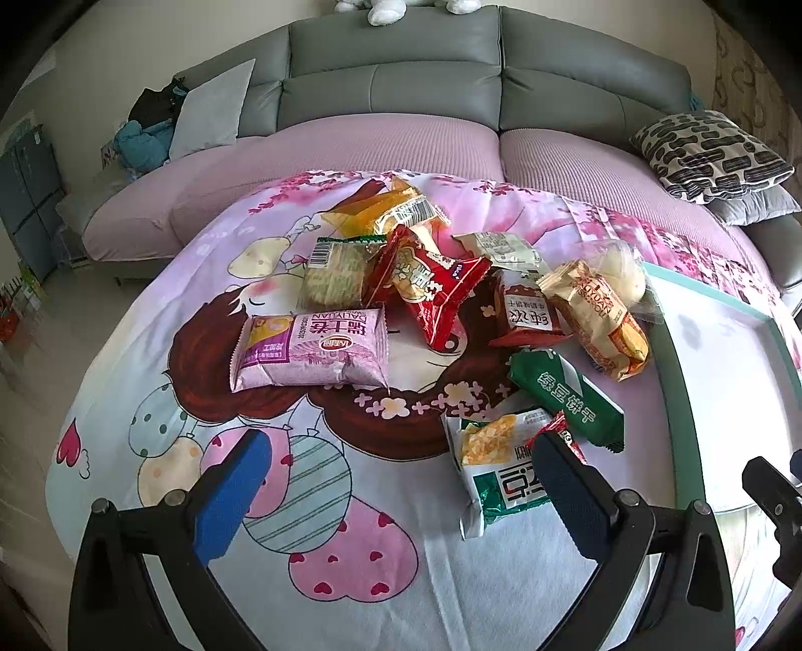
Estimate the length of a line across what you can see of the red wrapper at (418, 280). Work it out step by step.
Actual size ~ 6.7 cm
Edges: (377, 259), (460, 303)
Apparent size = sqrt((460 - 377)**2 + (303 - 259)**2) = 94 px
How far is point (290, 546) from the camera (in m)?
0.13
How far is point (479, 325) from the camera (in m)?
0.22
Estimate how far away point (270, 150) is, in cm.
59.9
